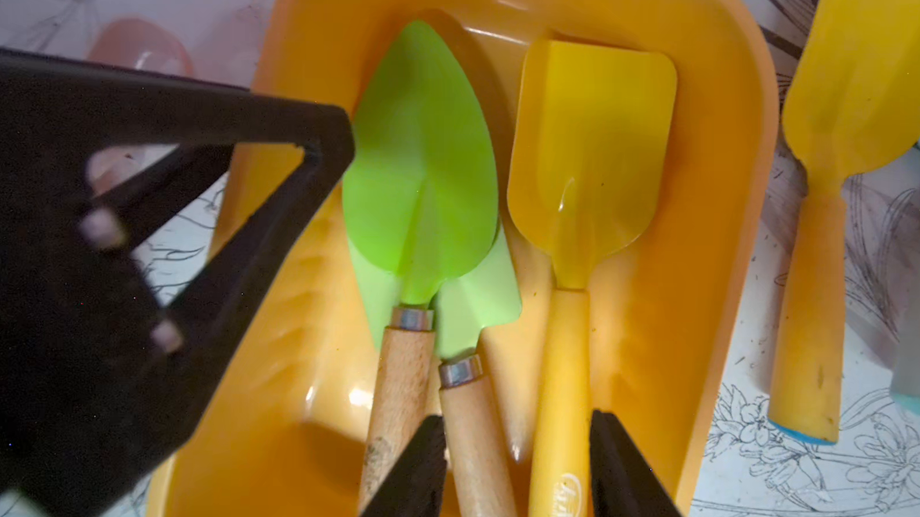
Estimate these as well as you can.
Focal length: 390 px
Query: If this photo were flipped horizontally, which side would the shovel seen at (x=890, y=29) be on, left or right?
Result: Left
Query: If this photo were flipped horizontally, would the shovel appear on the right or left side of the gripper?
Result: Left
